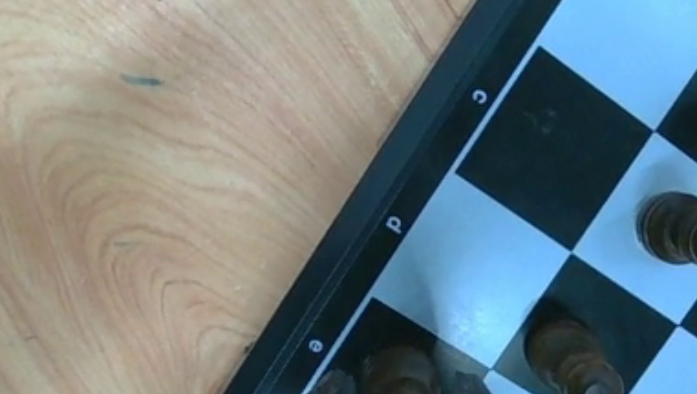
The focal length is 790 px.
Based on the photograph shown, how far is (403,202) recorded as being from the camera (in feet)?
0.550

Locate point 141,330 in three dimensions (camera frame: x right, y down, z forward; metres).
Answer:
(-0.048, 0.031, 0.187)

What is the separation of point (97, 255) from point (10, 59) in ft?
0.148

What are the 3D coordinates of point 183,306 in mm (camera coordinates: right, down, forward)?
(-38, 26, 187)

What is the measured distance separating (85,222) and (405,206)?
0.073 m

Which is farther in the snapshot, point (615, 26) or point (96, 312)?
point (96, 312)

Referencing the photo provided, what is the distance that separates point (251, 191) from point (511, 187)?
5.9cm

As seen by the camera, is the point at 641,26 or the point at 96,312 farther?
the point at 96,312

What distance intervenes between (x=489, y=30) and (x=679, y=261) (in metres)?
0.062

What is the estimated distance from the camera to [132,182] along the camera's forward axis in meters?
0.183

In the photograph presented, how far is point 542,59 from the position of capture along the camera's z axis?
16.4cm

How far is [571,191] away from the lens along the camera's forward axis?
0.168 meters

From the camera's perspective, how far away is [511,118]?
6.52 inches

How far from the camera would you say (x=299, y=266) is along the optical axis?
0.610 ft

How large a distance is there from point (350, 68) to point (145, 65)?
44 millimetres

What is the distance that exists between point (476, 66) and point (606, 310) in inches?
2.40

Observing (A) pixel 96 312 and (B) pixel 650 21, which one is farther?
(A) pixel 96 312

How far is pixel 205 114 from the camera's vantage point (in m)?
0.181

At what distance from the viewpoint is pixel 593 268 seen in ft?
0.557

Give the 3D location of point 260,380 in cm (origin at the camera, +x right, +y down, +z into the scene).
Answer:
(-1.9, 4.0, 17.1)

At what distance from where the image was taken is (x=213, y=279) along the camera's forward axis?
186mm
